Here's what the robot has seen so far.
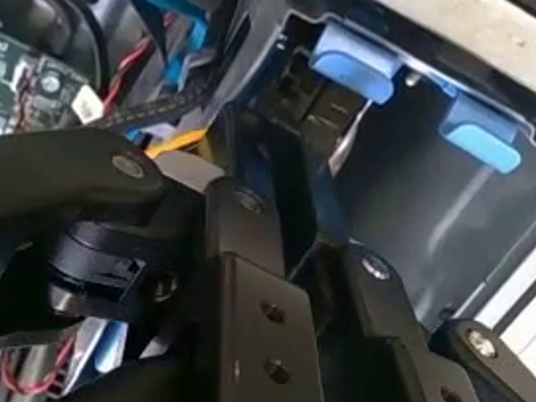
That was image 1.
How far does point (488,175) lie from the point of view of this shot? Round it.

Around 8 inches.

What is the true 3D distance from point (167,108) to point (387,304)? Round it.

My estimate is 3 inches.

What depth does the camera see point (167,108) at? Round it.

7 inches from the camera.

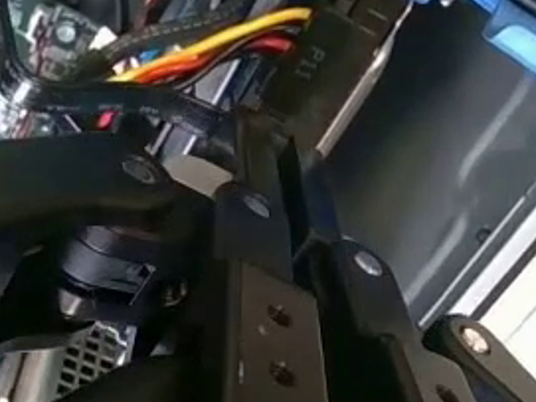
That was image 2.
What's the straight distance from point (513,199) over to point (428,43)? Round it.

approx 3 inches

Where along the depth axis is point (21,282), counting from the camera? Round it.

4 inches from the camera.

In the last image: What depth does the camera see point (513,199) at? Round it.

About 7 inches.

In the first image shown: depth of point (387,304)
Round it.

The camera is 5 inches from point (387,304).

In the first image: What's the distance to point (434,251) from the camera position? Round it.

Point (434,251) sits about 8 inches away.

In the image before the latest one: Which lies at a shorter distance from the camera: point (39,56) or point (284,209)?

Looks like point (284,209).

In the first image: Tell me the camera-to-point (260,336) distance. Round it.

Around 3 inches.

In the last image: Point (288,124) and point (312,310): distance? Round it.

~3 inches

